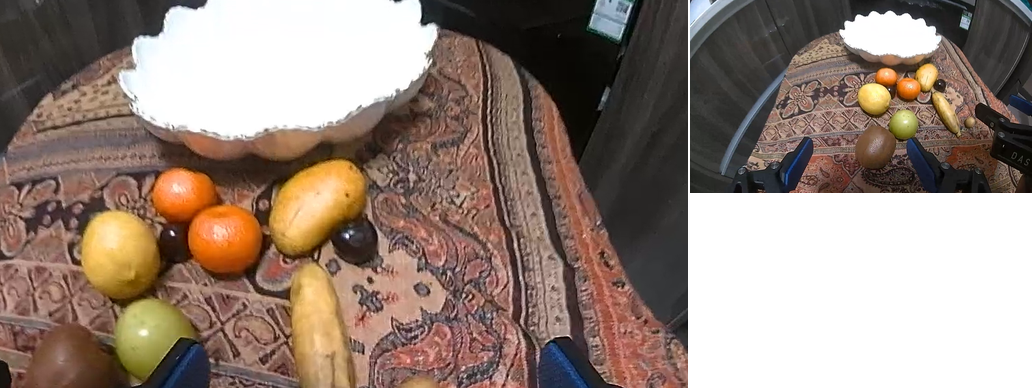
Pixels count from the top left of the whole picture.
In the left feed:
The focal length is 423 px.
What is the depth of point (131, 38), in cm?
53.3
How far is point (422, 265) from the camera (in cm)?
26.8
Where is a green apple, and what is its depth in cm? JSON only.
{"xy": [153, 338], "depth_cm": 19.5}
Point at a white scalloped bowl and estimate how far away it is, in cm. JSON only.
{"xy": [277, 71], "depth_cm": 40.6}
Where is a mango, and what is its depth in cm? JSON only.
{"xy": [315, 207], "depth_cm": 26.6}
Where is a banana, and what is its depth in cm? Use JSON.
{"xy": [322, 349], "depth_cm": 21.0}
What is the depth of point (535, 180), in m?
0.320
